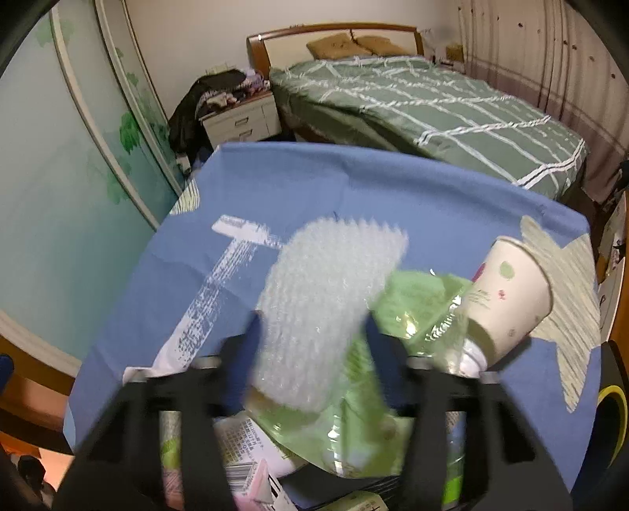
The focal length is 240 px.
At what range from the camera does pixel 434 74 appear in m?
1.350

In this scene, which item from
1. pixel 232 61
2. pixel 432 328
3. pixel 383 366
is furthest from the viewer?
pixel 232 61

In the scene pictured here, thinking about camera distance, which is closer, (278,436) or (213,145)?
(278,436)

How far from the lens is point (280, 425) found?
100mm

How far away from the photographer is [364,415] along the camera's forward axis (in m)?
0.092

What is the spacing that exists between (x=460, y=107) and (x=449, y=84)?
58.9cm

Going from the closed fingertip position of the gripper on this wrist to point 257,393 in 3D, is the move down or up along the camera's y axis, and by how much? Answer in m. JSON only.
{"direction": "down", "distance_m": 0.035}

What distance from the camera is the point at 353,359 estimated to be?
102 mm

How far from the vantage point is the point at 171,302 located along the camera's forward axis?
0.230 m

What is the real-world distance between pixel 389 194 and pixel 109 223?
74.8 cm

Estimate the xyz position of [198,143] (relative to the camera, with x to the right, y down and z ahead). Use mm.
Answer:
(-892, -895, 1597)

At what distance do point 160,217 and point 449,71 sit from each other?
257.4 centimetres

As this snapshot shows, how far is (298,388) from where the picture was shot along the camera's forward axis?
101 mm

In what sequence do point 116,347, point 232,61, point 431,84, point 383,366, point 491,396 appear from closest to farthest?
point 491,396, point 383,366, point 116,347, point 431,84, point 232,61

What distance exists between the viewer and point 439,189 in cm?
25.4

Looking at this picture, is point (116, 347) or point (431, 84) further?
point (431, 84)

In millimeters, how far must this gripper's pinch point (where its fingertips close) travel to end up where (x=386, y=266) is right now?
51

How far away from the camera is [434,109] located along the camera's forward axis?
855 millimetres

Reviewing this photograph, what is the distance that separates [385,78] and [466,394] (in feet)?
5.910

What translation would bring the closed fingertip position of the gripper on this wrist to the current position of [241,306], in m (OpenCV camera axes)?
(-0.067, 0.010, 0.087)

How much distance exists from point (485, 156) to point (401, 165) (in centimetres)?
57.6

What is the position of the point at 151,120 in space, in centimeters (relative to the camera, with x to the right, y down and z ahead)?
(-112.6, -96.1, 121.6)

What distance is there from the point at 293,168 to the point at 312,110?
1.101m

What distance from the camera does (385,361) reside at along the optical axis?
82mm

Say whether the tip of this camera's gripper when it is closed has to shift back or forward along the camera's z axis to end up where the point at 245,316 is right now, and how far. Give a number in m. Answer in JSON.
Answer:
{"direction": "forward", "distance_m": 0.080}

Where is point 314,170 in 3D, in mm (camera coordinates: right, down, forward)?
(3, -116, 309)
